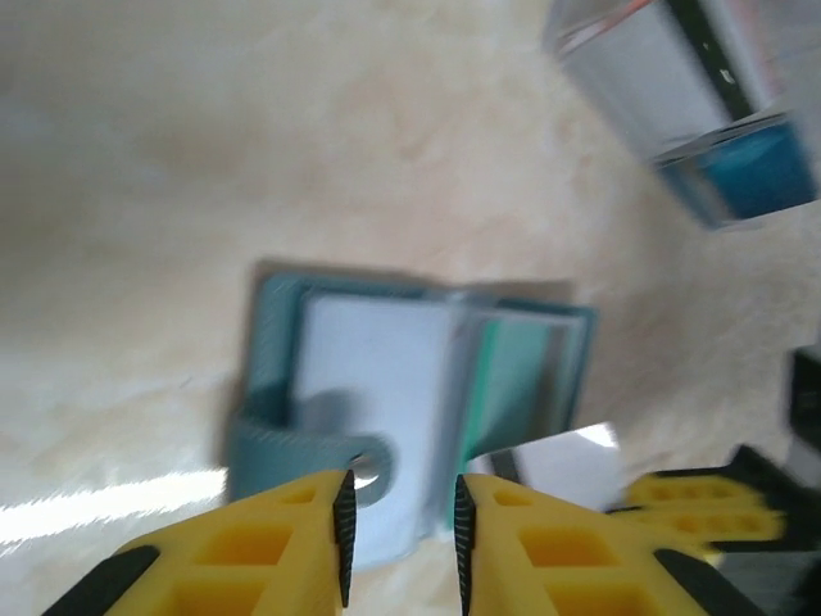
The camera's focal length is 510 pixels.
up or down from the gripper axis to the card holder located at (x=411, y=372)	down
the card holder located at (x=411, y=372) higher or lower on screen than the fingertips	higher
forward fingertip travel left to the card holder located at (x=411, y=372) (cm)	7.7
